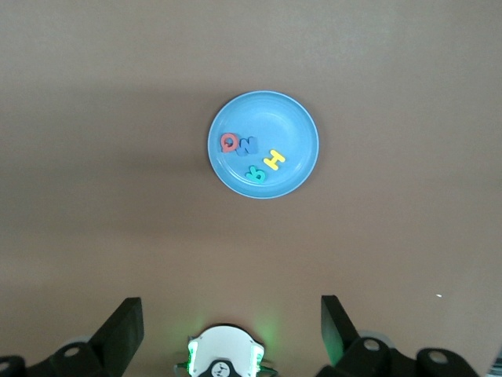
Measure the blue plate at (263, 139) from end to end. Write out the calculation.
Actual size ~ 19.6 cm
Endpoints: (208, 144), (318, 144)
Apparent size = 318 - 208 = 110 px
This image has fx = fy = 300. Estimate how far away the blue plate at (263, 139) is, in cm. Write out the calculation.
Depth = focal length * actual size / apparent size = 300 * 19.6 / 110 = 53.5 cm
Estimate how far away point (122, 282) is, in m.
0.697
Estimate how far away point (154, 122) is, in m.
0.553
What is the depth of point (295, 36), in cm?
49.2
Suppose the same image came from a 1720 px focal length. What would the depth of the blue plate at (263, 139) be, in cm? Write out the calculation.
Depth = focal length * actual size / apparent size = 1720 * 19.6 / 110 = 306.5 cm
